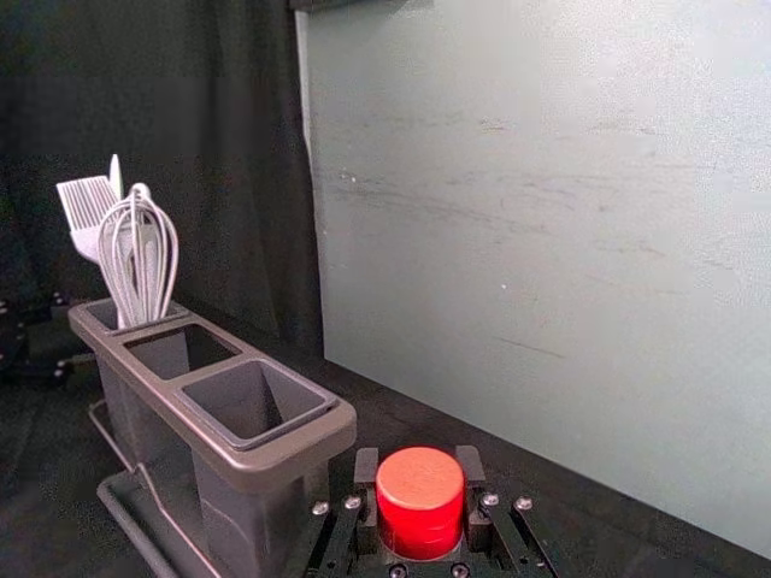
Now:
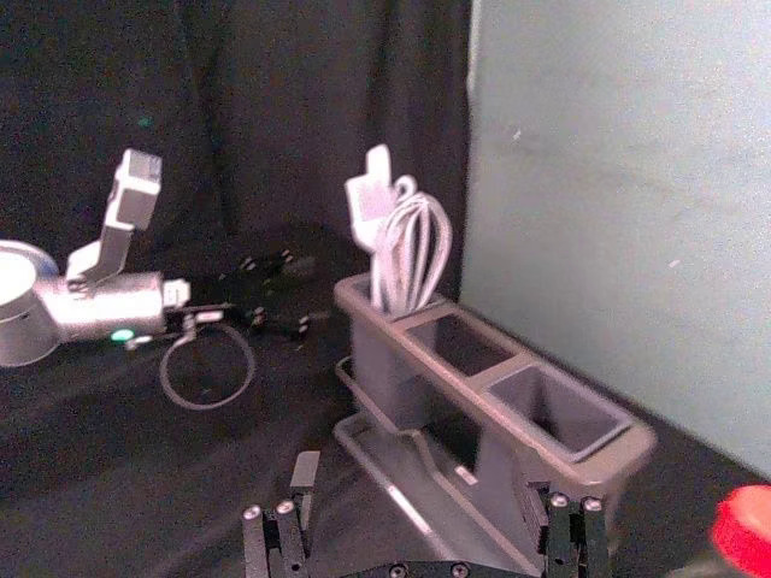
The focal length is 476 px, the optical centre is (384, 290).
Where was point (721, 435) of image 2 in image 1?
[572, 453]
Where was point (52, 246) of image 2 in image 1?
out of view
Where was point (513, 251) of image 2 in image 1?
[366, 294]
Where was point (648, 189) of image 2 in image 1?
[471, 219]
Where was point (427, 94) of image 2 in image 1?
[263, 145]
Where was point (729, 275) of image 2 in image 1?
[549, 292]
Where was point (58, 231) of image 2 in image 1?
out of view
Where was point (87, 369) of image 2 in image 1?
out of view
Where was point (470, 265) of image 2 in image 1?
[329, 315]
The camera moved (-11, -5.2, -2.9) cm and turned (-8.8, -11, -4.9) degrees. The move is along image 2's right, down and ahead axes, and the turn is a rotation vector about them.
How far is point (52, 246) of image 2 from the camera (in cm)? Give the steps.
In image 1: out of view, so can't triangulate
Estimated depth ~ 76.1 cm
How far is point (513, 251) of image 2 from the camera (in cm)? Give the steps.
In image 1: (366, 294)
Lens distortion: small
Corrected for the turn = (366, 294) rotated by (8.8, 11, 4.9) degrees = (461, 222)
Shift in x = 461 - 513 = -52 px
Pixels from centre = 461 - 384 = 77 px
Depth = (focal length * move right - pixels from centre * move ahead) / shift = (476 * (-11) - 77 * (-2.9)) / (-52) = (-5236 - (-223.3)) / (-52) = -5012.7 / (-52) = 96.4 cm
